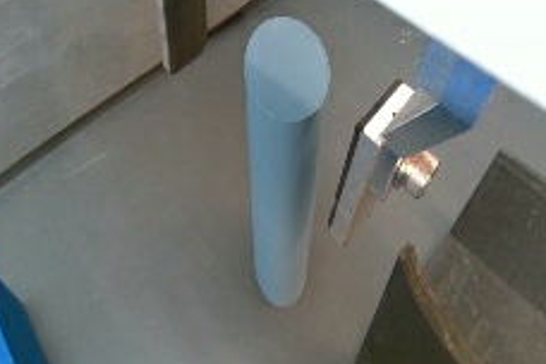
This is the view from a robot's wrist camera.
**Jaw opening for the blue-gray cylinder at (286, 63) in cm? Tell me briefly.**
Side to side, the width of the blue-gray cylinder at (286, 63) is about 2.5cm.

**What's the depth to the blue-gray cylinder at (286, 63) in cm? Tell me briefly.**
Relative to the camera, the blue-gray cylinder at (286, 63) sits at a depth of 12.9cm.

